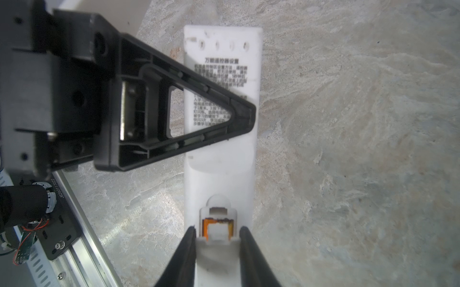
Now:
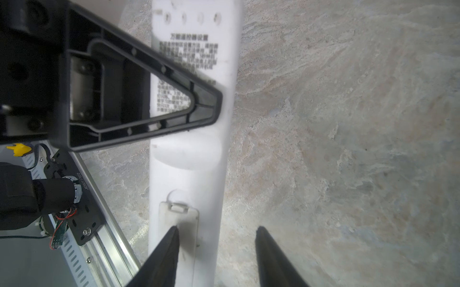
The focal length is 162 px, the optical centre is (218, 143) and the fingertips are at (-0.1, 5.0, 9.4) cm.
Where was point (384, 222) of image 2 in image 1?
[356, 243]
